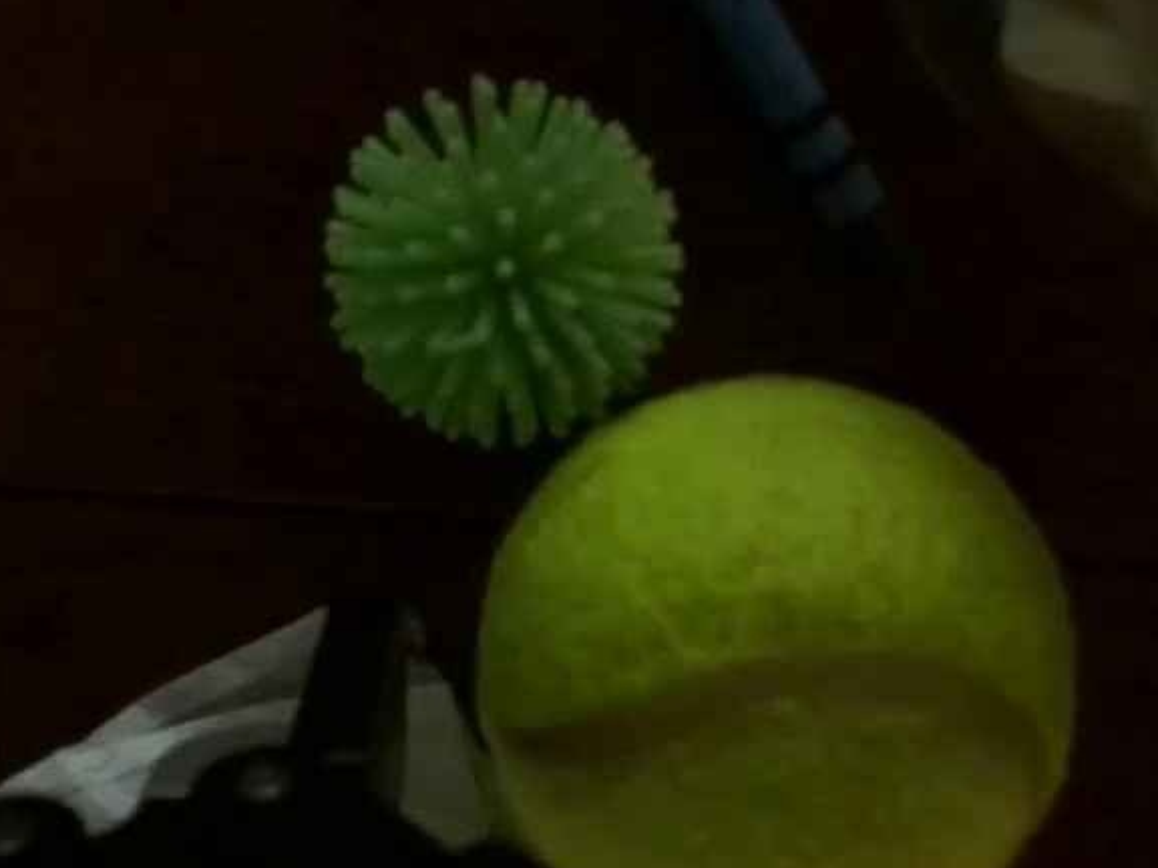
<question>In a vertically flipped version of this photo, is the lime tennis ball near (787, 561) on the right or left?</question>
<answer>Right</answer>
<question>If one arm comes in from the left edge of the photo and another from the right, which arm is nearer to the lime tennis ball near (787, 561), right or left?</question>
<answer>Right</answer>
